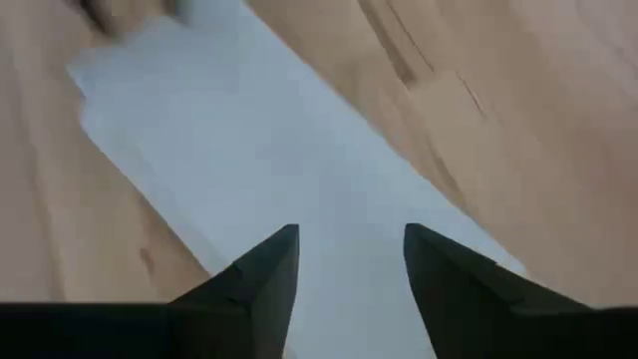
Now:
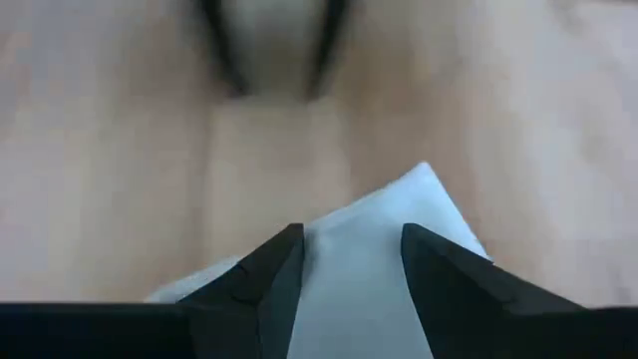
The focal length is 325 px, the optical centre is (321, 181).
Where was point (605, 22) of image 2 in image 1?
out of view
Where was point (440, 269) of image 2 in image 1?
on the gripper
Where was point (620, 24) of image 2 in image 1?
out of view
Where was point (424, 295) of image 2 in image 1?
on the gripper
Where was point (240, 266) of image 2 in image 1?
on the gripper
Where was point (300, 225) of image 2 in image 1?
on the gripper
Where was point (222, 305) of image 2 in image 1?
on the gripper
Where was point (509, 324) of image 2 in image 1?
on the gripper
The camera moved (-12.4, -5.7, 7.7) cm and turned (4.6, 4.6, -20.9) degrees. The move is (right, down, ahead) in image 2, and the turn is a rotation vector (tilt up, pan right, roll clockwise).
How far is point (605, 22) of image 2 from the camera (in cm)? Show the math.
Match in image 1: out of view, so can't triangulate
Estimated depth ≈ 15.6 cm
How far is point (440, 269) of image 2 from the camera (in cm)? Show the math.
Match in image 1: it moves with the camera, so can't triangulate
Estimated depth ≈ 7.8 cm
